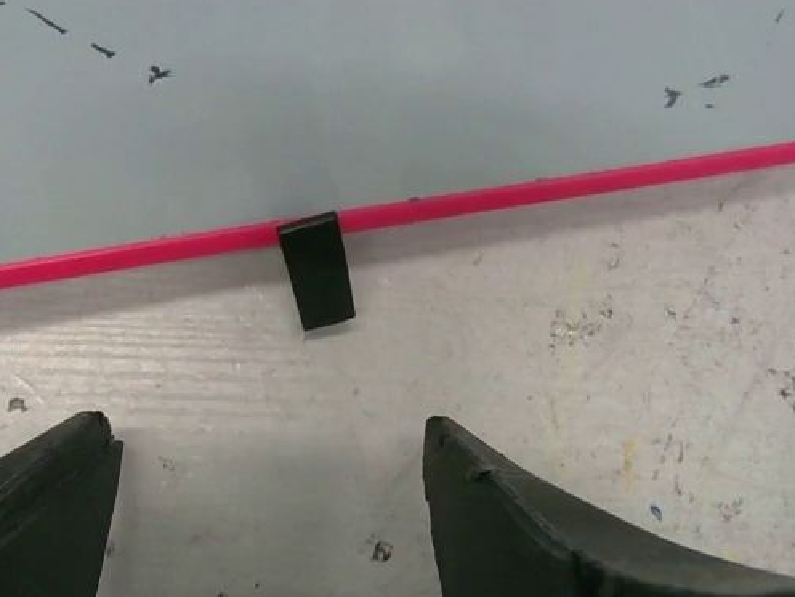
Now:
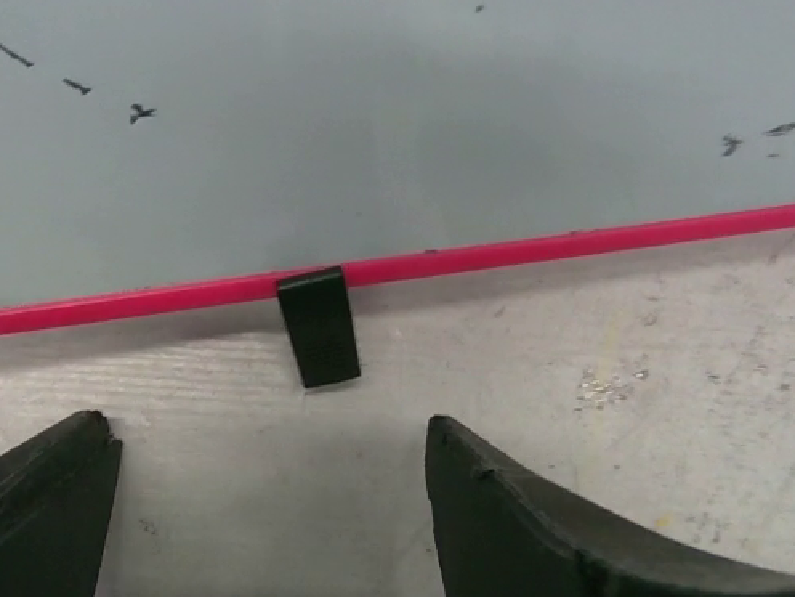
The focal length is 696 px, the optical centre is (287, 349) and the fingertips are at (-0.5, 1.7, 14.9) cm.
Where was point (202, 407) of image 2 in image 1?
[212, 353]
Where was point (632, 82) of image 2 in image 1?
[580, 45]
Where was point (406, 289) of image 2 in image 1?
[393, 237]
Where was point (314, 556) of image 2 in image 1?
[319, 485]
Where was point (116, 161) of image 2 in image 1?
[132, 118]
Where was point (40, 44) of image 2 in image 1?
[74, 12]
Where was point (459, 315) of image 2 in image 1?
[441, 263]
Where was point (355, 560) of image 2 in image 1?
[355, 490]
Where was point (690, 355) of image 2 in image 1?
[650, 295]
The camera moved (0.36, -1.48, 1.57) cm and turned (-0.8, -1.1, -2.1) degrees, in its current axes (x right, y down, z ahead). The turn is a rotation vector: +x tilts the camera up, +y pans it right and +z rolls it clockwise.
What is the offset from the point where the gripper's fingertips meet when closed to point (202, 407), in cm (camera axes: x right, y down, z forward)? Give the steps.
Same point in image 1: (212, 353)
Lens distortion: small
Without the rotation = (212, 353) rotated by (0.8, 1.1, 2.1) degrees = (226, 341)
Shift in y = 341 - 407 = -66 px
Pixels from centre = 341 - 349 = -8 px
Depth = (focal length × move down - pixels from centre × move ahead) / shift = (696 × (-1.48) - (-8) × 1.57) / (-66) = (-1030.08 - (-12.56)) / (-66) = -1017.52 / (-66) = 15.4 cm
Right of the camera = (x - centre x) × depth / focal length = (202 - 287) × 15.4 / 696 = -1.9 cm
Down from the camera = (y - centre y) × depth / focal length = (407 - 349) × 15.4 / 696 = 1.3 cm
From the fingertips = (right, down, depth) - fingertips = (-1.9, 1.3, 15.4) - (-0.5, 1.7, 14.9) = (-1.4, -0.4, 0.5) cm
Would the fingertips close on that exact spot? maybe
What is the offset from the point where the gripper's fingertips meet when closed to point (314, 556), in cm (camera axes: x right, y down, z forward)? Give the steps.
Same point in image 1: (319, 485)
Lens distortion: small
Without the rotation = (319, 485) rotated by (0.8, 1.1, 2.1) degrees = (327, 476)
Shift in y = 476 - 556 = -80 px
Pixels from centre = 476 - 349 = 127 px
Depth = (focal length × move down - pixels from centre × move ahead) / shift = (696 × (-1.48) - 127 × 1.57) / (-80) = (-1030.08 - 199.39) / (-80) = -1229.47 / (-80) = 15.4 cm
Right of the camera = (x - centre x) × depth / focal length = (314 - 287) × 15.4 / 696 = 0.6 cm
Down from the camera = (y - centre y) × depth / focal length = (556 - 349) × 15.4 / 696 = 4.6 cm
From the fingertips = (right, down, depth) - fingertips = (0.6, 4.6, 15.4) - (-0.5, 1.7, 14.9) = (1.1, 2.9, 0.5) cm
Would the fingertips close on that exact spot? no
